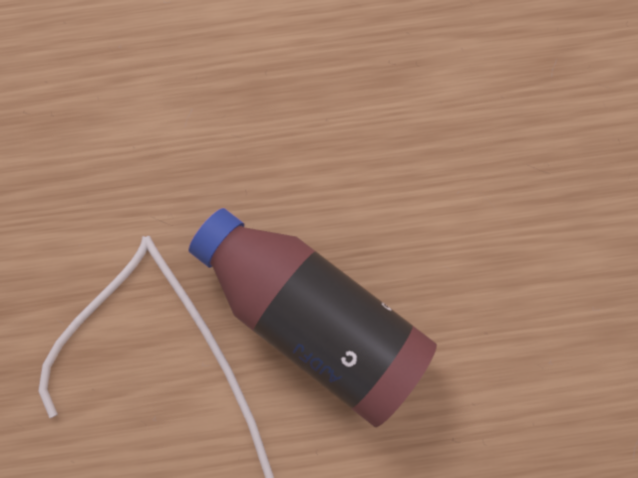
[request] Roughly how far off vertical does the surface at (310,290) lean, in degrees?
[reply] 73
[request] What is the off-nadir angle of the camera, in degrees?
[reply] 9
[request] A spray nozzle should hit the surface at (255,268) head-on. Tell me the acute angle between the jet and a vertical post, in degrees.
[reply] 26
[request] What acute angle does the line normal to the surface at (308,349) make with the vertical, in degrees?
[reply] 36
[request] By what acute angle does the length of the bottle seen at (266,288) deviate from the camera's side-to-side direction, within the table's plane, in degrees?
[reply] 38
